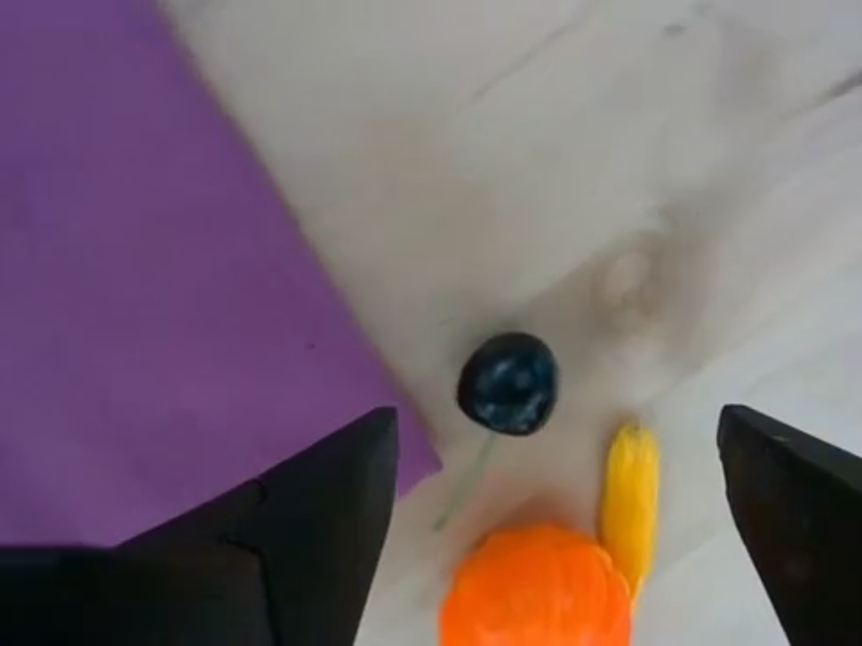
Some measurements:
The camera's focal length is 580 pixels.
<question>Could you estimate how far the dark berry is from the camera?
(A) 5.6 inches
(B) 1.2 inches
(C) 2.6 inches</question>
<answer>A</answer>
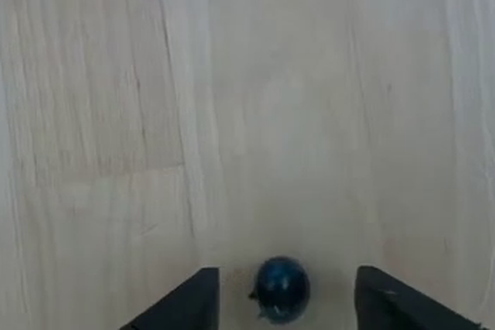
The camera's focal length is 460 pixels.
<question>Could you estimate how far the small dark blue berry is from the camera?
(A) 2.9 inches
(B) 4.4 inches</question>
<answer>B</answer>
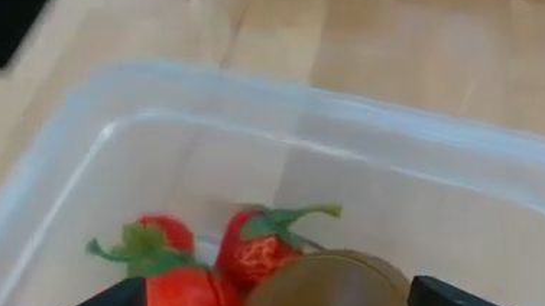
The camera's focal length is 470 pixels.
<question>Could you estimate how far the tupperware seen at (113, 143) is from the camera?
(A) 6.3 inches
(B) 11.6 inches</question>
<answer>A</answer>
